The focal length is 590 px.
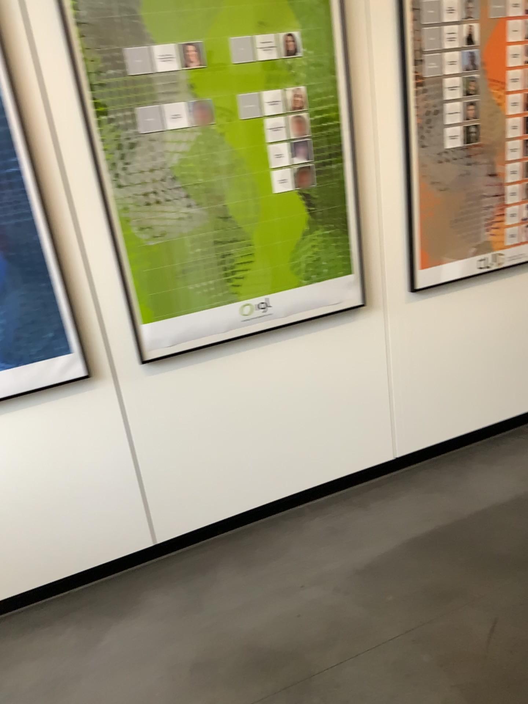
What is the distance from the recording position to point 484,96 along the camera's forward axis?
7.52ft

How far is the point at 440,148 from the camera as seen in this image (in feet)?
7.51

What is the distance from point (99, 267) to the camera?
196cm

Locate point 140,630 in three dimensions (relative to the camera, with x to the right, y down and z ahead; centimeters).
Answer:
(-43, 99, 204)

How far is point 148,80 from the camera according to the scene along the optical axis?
182 centimetres

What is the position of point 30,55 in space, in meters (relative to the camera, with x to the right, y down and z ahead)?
(-0.67, -0.84, 1.70)

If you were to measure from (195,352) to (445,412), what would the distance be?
1275mm

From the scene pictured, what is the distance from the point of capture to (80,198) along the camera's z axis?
6.14 feet

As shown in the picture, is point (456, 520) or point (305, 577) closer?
point (305, 577)

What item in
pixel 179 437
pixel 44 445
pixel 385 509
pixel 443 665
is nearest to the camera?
pixel 443 665

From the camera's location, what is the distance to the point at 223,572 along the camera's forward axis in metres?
2.25

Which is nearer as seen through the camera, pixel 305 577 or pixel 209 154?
pixel 209 154

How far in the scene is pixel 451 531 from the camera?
2285 millimetres

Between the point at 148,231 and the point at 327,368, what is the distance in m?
0.93

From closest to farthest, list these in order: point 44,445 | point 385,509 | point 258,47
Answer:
1. point 258,47
2. point 44,445
3. point 385,509

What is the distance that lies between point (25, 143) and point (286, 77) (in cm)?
87

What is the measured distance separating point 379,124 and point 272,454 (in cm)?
136

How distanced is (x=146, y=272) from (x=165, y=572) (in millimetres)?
1166

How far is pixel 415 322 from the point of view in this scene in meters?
2.52

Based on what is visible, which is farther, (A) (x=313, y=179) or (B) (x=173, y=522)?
(B) (x=173, y=522)

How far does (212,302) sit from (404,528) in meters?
1.18

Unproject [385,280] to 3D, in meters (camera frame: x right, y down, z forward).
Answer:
(0.50, -0.26, 2.40)

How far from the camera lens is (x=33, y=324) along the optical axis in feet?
6.26
